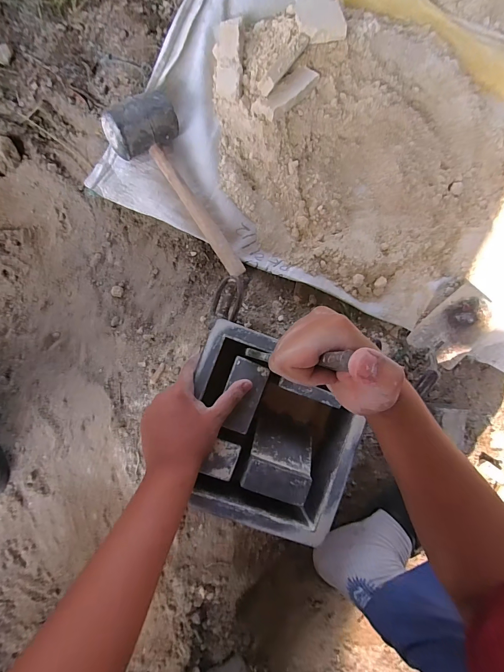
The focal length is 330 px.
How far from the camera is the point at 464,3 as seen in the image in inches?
22.23

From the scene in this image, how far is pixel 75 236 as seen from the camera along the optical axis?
52.9 cm

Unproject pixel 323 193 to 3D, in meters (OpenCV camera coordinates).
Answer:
(0.119, -0.235, 0.547)

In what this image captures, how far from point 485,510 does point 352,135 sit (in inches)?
21.93

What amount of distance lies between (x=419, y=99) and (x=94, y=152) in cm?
54.4

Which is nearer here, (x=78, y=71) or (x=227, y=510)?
(x=227, y=510)

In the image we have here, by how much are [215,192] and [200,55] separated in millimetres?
211

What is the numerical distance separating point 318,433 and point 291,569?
26.2 cm

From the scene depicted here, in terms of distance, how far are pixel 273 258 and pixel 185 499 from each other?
1.260 ft

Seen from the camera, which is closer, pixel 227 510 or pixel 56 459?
pixel 227 510

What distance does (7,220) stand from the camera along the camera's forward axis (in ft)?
1.70

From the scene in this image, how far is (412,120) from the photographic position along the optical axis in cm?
55.4

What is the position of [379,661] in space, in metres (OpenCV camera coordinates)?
(0.230, 0.586, 0.597)

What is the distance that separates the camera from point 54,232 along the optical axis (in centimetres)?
52.4

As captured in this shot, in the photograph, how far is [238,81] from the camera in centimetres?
48.9

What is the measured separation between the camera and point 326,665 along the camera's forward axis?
0.58m

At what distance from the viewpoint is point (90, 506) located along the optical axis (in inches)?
21.26

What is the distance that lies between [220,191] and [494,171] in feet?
1.60

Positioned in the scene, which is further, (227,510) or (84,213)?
(84,213)

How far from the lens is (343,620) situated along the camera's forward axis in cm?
59.0

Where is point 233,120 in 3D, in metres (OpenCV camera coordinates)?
(-0.029, -0.340, 0.523)
